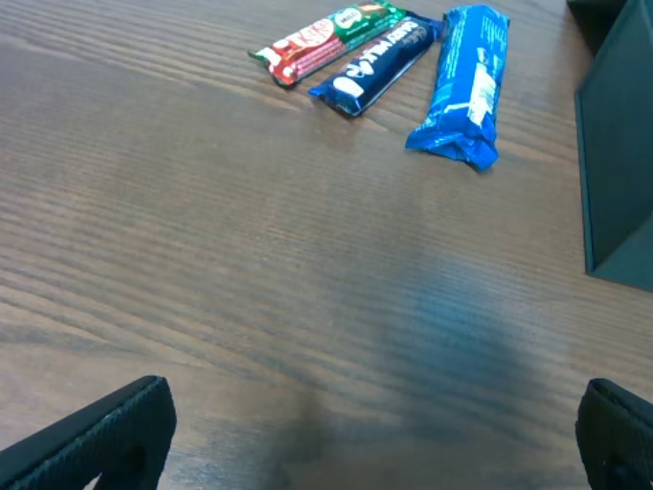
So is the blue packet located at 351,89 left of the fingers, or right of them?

left

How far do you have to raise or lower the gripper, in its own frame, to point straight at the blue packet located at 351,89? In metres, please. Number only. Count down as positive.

-0.037

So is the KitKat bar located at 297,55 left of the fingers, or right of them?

left

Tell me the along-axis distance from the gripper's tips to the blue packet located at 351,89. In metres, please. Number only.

0.235

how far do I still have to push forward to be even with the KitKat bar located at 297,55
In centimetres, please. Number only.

26.4

